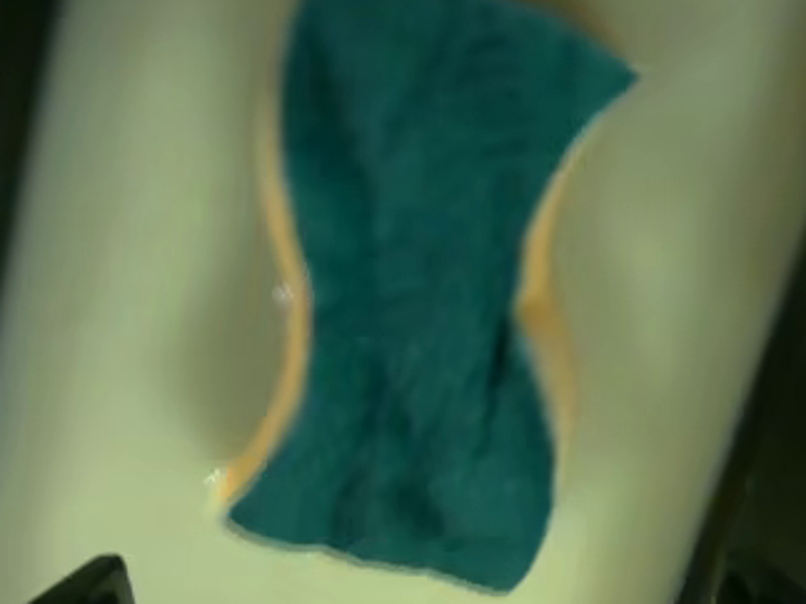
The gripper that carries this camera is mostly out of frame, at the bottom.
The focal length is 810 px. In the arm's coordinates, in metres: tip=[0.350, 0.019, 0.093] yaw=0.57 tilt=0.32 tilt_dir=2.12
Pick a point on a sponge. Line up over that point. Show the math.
Sponge: at (445, 86)
Going straight down, the gripper lands at: (422, 425)
Gap right in the image ≈ 0.004 m
Gap up in the image ≈ 0.067 m
Image right, in the arm's axes = (cos(yaw), sin(yaw)) = (cos(0.57), sin(0.57)) = (0.842, 0.540)
Image up, in the arm's axes = (-sin(yaw), cos(yaw)) = (-0.540, 0.842)
Move = gap right × image right + gap up × image up = 0.004 × (0.842, 0.540) + 0.067 × (-0.540, 0.842) = (-0.033, 0.059) m
Goal = tip + move = (0.350, 0.019) + (-0.033, 0.059) = (0.317, 0.078) m
Distance to move = √((-0.033)² + 0.059²) = 0.068 m
Lined up to begin with (within 0.02 m)? 0.068 ≥ 0.02, so no
